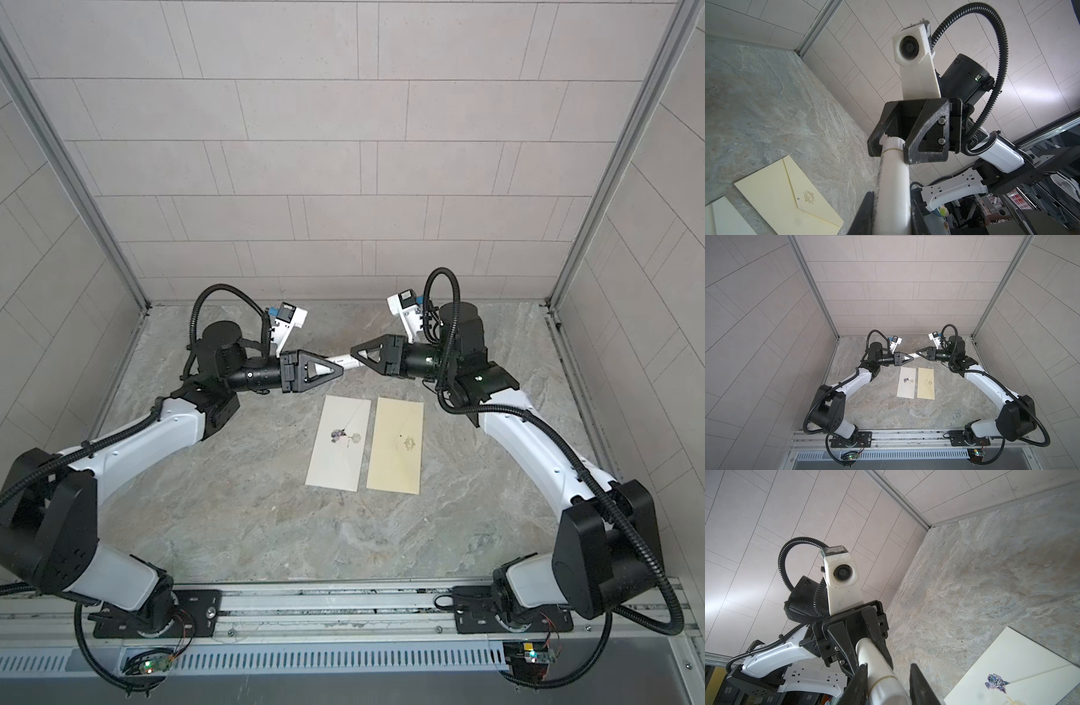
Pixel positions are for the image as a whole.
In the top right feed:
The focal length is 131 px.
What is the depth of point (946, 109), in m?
0.14
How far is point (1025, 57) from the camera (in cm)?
54.5
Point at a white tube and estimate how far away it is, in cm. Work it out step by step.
Position in the image: (893, 183)
Opposite edges: (875, 185), (909, 185)
Size in the image = 909 − 875 = 34 px
True size ≈ 2.2 cm
Depth = focal length × true size ÷ size in the image = 131 × 2.2 ÷ 34 = 8.5 cm
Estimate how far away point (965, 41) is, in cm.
55.9
